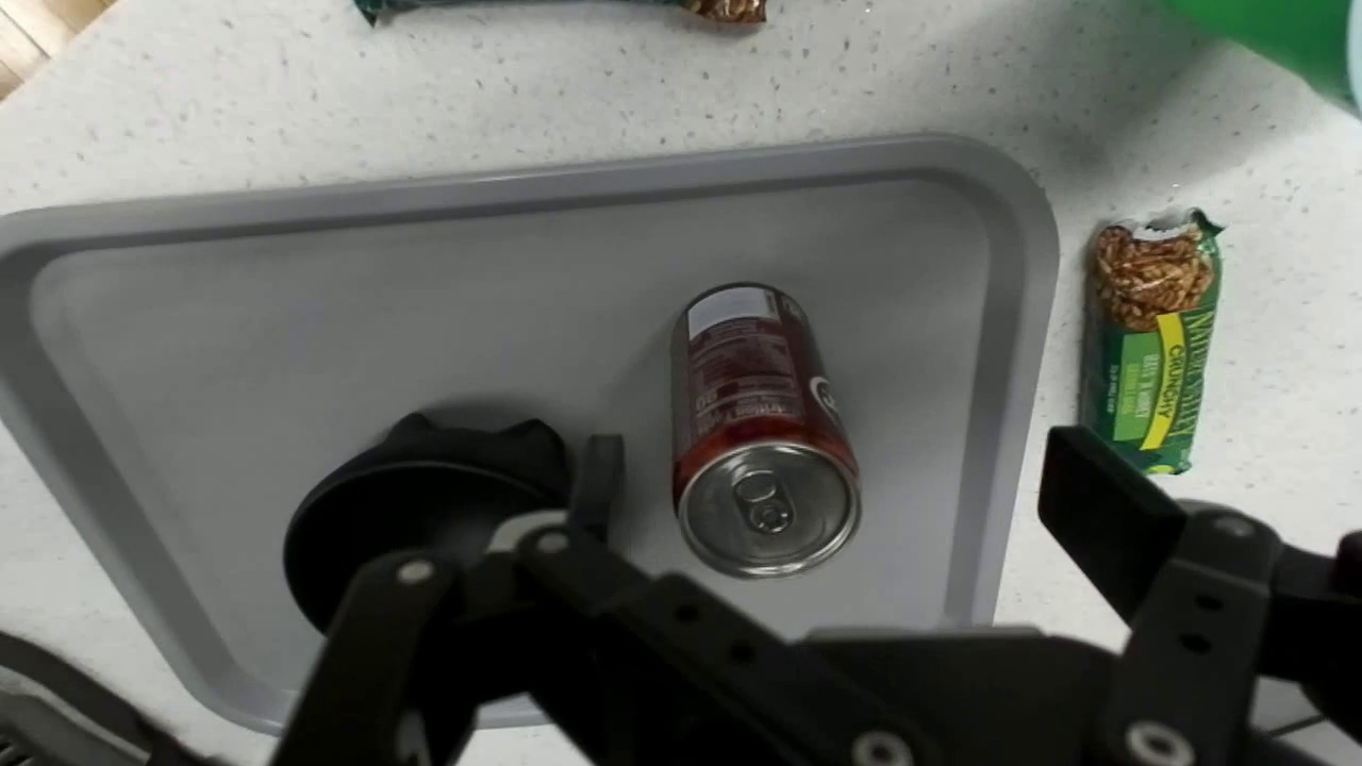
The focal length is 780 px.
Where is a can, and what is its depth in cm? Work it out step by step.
Pixel: (762, 425)
Edges: (672, 431), (843, 428)
Apparent size = √((843 − 672)² + (431 − 428)²) = 171 px
Real size ≈ 5.3 cm
Distance from the camera = focal length × real size / apparent size = 780 × 5.3 / 171 = 24.2 cm
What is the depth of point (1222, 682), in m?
0.077
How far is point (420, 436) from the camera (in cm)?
29.0
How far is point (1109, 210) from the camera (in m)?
0.294
